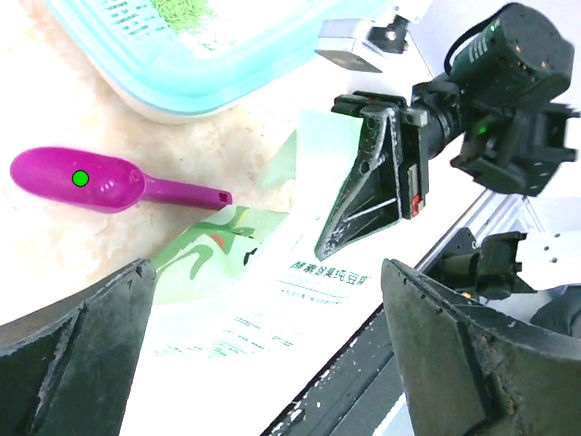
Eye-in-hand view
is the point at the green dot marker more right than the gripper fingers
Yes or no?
No
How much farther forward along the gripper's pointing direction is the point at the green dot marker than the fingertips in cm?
20.6
